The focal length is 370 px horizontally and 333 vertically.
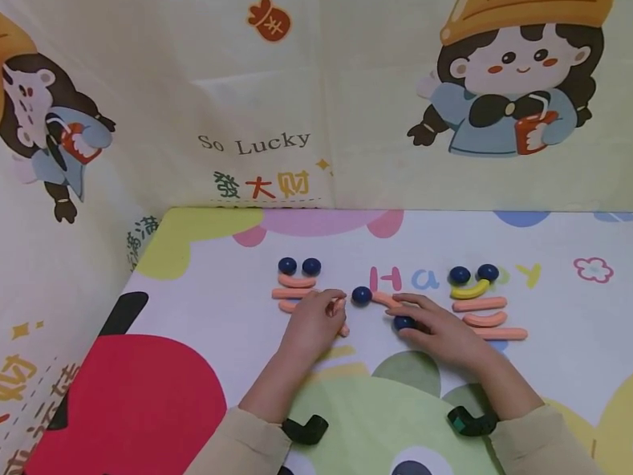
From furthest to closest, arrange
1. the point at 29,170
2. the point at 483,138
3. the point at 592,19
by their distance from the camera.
the point at 483,138, the point at 29,170, the point at 592,19

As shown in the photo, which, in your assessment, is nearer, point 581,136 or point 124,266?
point 581,136

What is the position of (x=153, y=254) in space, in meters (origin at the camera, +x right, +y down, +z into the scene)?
(-0.328, 0.037, 0.770)

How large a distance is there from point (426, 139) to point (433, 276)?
27.0 cm

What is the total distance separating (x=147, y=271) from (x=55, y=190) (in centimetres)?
22.4

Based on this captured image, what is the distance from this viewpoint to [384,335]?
597 millimetres

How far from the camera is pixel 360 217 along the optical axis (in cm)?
76.9

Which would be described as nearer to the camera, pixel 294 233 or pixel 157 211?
pixel 294 233

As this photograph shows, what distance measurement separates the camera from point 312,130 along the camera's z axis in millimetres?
649

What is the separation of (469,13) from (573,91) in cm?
21.5

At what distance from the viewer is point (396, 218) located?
29.77 inches

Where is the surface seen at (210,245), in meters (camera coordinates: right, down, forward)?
(-0.212, 0.017, 0.763)

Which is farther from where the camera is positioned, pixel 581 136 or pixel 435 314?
pixel 581 136

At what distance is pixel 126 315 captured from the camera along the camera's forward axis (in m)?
0.686

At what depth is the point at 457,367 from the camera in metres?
0.522

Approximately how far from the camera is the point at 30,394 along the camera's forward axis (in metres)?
0.588

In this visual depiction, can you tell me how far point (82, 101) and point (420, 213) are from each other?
66.8cm

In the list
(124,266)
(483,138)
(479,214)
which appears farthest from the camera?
(124,266)

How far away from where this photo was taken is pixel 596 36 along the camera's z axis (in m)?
0.475

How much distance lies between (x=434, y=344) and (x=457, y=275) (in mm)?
158

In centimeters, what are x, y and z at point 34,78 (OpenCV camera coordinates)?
(-44.7, -28.2, 60.7)

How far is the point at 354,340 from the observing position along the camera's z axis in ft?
1.951

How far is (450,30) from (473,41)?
0.123 ft
